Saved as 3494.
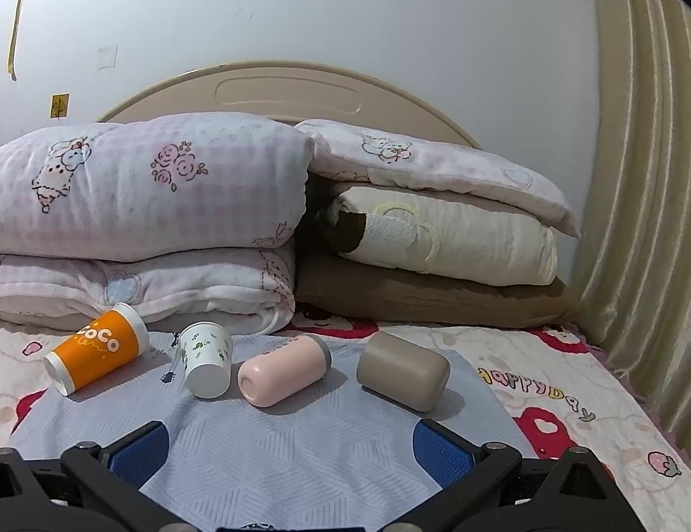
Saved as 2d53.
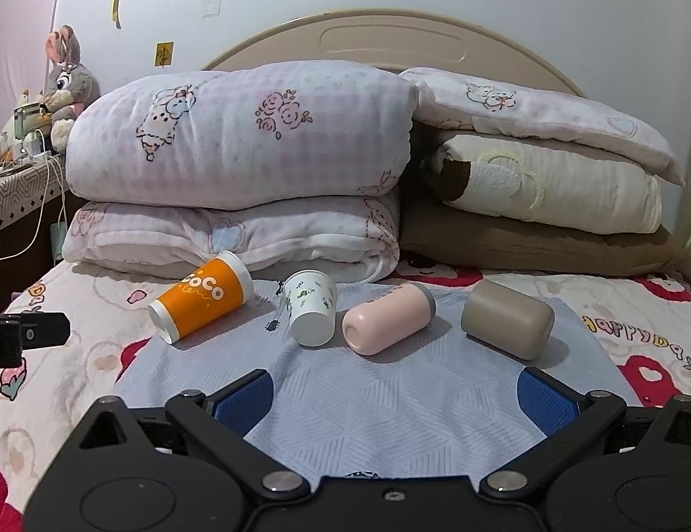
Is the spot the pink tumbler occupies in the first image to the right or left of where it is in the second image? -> left
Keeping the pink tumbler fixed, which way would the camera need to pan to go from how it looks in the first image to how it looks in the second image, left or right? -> left
